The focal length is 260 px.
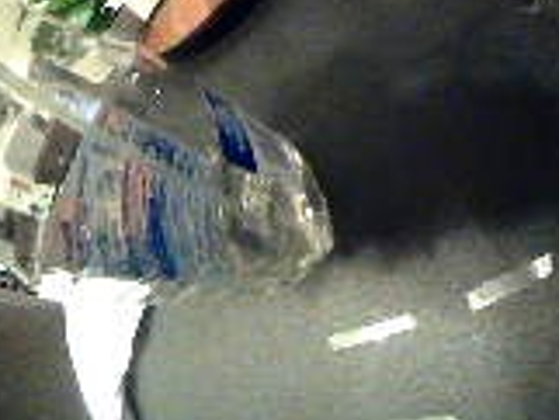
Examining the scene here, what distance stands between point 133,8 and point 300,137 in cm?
47.7

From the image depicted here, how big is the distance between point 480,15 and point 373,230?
0.156m

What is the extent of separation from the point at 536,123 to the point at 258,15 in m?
0.279

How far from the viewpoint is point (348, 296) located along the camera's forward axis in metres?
0.145

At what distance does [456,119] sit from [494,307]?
3.94 inches

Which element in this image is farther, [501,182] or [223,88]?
[223,88]

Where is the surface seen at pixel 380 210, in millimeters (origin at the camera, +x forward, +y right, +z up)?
(139, 54, -2)

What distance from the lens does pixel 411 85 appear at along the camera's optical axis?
13.1 cm

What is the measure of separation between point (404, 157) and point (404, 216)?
0.033 m

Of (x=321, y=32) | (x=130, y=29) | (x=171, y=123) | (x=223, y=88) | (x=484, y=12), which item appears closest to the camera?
(x=171, y=123)

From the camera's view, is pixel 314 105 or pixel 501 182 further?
pixel 314 105

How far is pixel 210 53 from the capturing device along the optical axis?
0.271 meters

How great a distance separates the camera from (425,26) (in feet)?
0.411

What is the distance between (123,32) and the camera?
0.328 meters

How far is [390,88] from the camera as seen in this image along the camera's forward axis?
0.457 ft

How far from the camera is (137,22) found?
13.38 inches

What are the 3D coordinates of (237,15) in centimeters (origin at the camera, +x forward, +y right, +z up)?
(25.7, -6.3, 22.4)

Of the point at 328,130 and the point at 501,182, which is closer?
the point at 501,182

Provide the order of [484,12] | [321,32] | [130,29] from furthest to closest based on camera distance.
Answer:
[130,29], [321,32], [484,12]

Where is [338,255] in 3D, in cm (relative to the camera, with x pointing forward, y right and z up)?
(15.1, 3.2, -2.7)

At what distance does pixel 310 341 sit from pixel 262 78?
20.0 cm

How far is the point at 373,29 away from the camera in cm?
14.9

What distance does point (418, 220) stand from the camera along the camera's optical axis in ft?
0.414
